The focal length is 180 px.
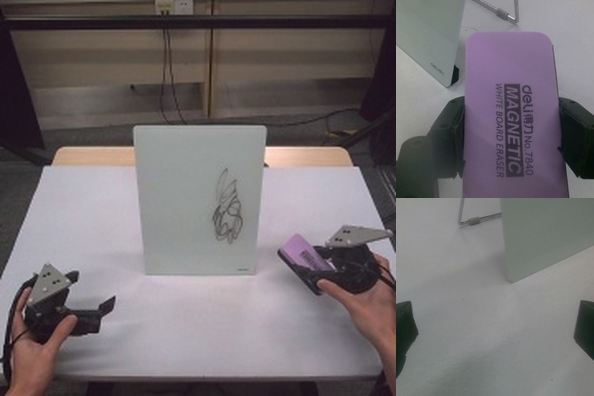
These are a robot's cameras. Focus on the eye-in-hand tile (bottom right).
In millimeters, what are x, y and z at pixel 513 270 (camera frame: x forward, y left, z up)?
(202, -20, 30)

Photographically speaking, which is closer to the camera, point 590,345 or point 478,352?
point 590,345

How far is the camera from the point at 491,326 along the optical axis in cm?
16.7

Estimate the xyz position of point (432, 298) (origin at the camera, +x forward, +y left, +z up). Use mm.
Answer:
(181, 65, -1)

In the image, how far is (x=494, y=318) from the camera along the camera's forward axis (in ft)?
0.568

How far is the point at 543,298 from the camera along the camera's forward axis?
199mm

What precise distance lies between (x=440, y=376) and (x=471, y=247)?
179mm

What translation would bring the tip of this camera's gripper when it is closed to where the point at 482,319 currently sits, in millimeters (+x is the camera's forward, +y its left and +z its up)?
(57, 10, -14)

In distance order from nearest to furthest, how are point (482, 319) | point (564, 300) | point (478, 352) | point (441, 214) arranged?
point (478, 352)
point (482, 319)
point (564, 300)
point (441, 214)

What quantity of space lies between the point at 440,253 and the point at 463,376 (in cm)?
16.4

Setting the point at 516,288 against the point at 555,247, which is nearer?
the point at 516,288

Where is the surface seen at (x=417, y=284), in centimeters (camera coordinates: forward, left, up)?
(19.2, 8.6, 1.4)

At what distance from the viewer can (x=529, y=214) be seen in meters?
0.188

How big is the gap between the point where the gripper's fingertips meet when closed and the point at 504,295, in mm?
82

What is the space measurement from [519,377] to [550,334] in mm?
52

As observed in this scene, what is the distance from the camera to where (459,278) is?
205 mm

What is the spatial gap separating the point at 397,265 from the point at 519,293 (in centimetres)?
15.2

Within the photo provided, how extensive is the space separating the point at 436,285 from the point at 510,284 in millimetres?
82

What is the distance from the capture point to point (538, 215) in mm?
197

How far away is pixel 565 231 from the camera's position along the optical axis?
9.18 inches

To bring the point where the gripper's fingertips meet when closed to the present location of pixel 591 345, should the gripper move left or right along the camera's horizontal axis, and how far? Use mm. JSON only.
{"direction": "right", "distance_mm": 45}

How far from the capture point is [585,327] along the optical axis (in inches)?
3.46

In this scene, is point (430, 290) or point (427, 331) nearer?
point (427, 331)

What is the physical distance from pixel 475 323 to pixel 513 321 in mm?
36

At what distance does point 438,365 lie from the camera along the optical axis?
0.136m

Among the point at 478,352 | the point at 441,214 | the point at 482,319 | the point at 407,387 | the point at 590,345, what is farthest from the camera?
the point at 441,214

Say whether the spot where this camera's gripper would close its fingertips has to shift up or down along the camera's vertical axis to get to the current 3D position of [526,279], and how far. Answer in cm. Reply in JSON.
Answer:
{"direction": "up", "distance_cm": 2.9}
